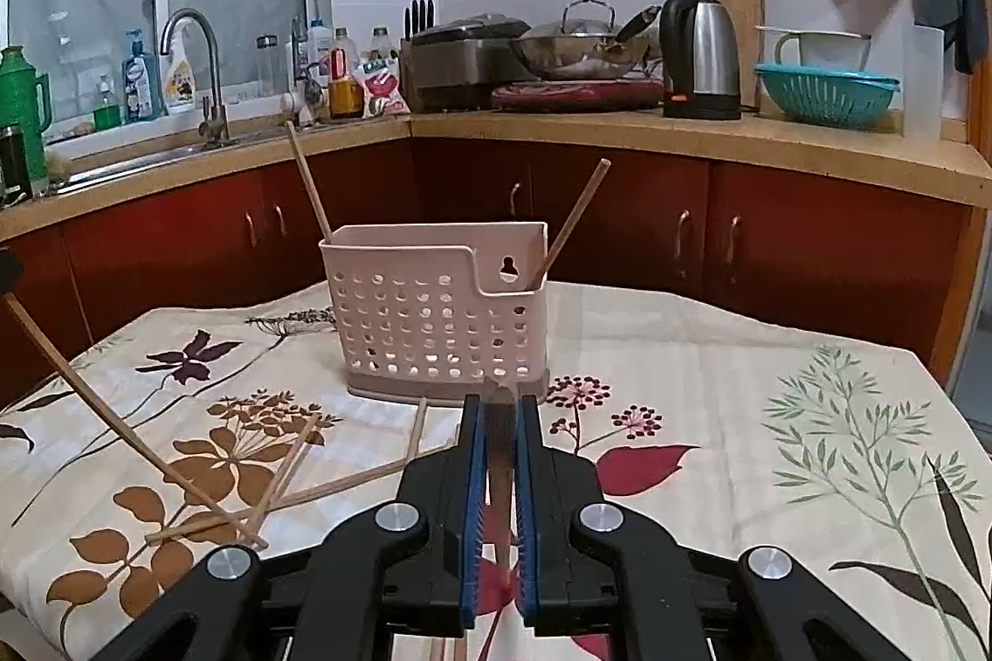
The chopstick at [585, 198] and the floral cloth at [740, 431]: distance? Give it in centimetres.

23.0

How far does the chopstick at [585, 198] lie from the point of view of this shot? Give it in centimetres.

35.0

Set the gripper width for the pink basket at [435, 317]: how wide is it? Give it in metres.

0.182

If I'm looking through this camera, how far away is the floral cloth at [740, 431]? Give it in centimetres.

39.6

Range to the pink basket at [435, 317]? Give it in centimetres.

43.6

